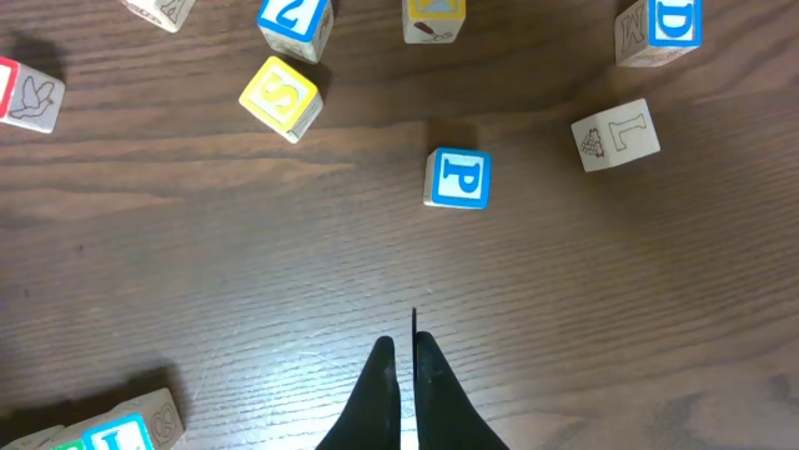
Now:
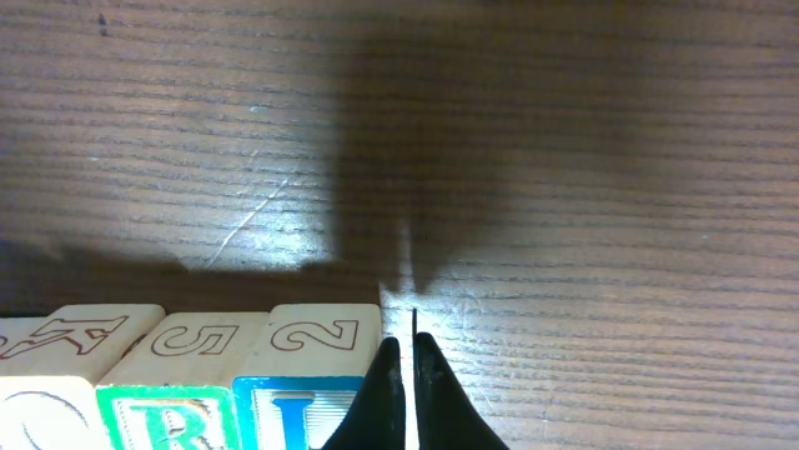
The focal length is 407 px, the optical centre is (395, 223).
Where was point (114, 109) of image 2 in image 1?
[32, 324]
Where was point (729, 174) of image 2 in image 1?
[300, 284]
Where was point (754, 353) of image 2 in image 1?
[354, 359]
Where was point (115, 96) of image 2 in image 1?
[32, 319]
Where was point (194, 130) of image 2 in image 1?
[69, 324]
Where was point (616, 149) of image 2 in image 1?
[248, 287]
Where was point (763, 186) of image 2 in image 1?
[316, 285]
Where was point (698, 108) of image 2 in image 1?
[274, 263]
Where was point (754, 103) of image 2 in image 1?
[295, 256]
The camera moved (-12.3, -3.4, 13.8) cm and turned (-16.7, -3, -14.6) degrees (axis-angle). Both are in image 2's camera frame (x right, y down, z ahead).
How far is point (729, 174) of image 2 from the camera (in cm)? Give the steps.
Match in image 1: (300, 284)
Lens distortion: small
Corrected for the turn = (300, 284) rotated by (16.7, 3, 14.6) degrees = (324, 143)
Shift in x = 324 - 729 = -405 px
Pixels from centre = 324 - 395 = -71 px
Depth = (focal length × move right - pixels from centre × move ahead) / shift = (407 × (-12.3) - (-71) × 13.8) / (-405) = (-5006.1 - (-979.8)) / (-405) = -4026.3 / (-405) = 9.9 cm
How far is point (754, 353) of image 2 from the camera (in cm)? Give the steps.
Match in image 1: (354, 359)
Lens distortion: small
Corrected for the turn = (354, 359) rotated by (16.7, 3, 14.6) degrees = (360, 225)
Shift in x = 360 - 754 = -394 px
Pixels from centre = 360 - 395 = -35 px
Depth = (focal length × move right - pixels from centre × move ahead) / shift = (407 × (-12.3) - (-35) × 13.8) / (-394) = (-5006.1 - (-483)) / (-394) = -4523.1 / (-394) = 11.5 cm
